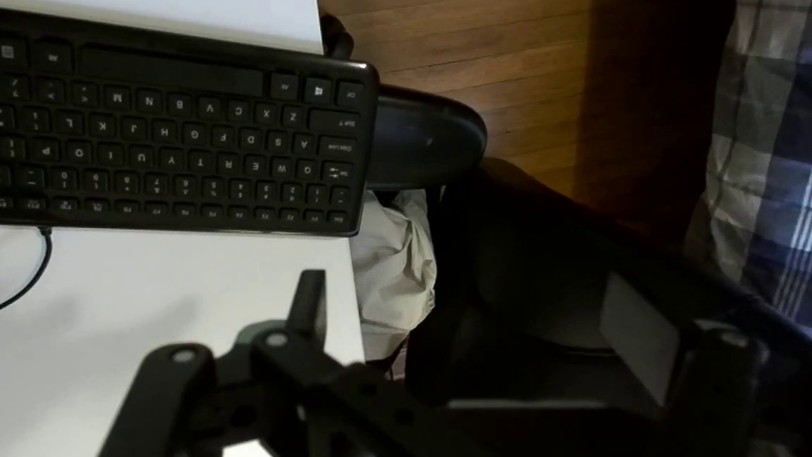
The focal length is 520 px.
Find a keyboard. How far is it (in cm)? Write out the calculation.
Position in the image: (93, 125)
Edges: (134, 228), (144, 30)
Apparent size = √((144 - 134)² + (228 - 30)²) = 198 px
Real size ≈ 13.4 cm
Depth = focal length · real size / apparent size = 520 · 13.4 / 198 = 35.2 cm
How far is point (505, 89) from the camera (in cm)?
122.6
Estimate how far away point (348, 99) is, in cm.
37.5
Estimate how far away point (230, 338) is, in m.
0.45
